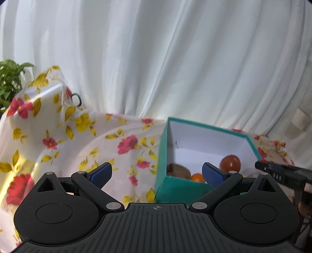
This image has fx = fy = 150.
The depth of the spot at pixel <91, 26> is 33.0 centimetres.
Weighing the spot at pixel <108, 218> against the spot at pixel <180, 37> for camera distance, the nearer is the spot at pixel <108, 218>.
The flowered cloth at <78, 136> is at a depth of 38.7 centimetres.
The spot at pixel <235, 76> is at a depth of 47.1 centimetres.
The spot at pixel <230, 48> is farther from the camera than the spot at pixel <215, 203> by 34.0 centimetres.
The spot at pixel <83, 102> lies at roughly 49.7 centimetres from the camera.
